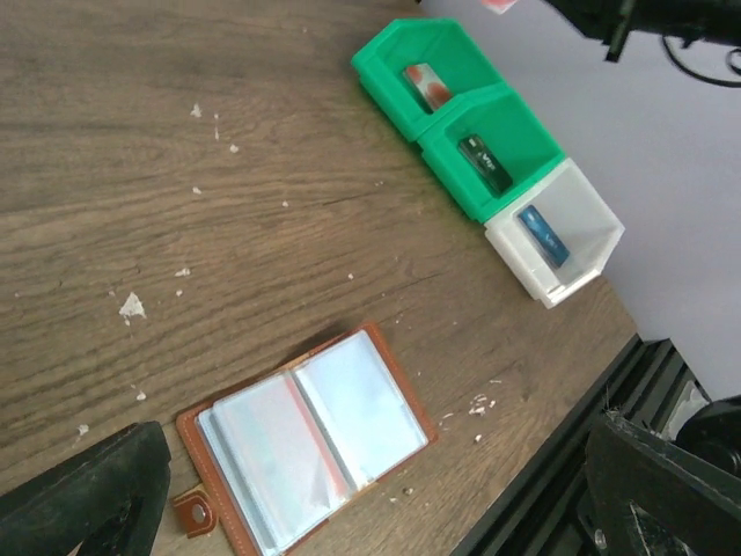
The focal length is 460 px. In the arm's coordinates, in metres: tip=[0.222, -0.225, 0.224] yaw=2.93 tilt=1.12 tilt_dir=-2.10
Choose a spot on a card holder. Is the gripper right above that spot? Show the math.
Card holder: pixel (307, 423)
Spot straight below the gripper: (170, 530)
Offset right in the picture ≈ 0.070 m
Offset up in the picture ≈ 0.066 m
Picture right, in the arm's axes = (cos(yaw), sin(yaw)) = (cos(2.93), sin(2.93)) = (-0.978, 0.210)
Picture up, in the arm's axes = (-sin(yaw), cos(yaw)) = (-0.210, -0.978)
Move = offset right × picture right + offset up × picture up = 0.070 × (-0.978, 0.210) + 0.066 × (-0.210, -0.978) = (-0.082, -0.050) m
Target = tip + move = (0.222, -0.225) + (-0.082, -0.050) = (0.140, -0.275) m
Length of the move = √((-0.082)² + (-0.050)²) = 0.096 m
Lined up (within 0.02 m)? 0.096 ≥ 0.02, so no
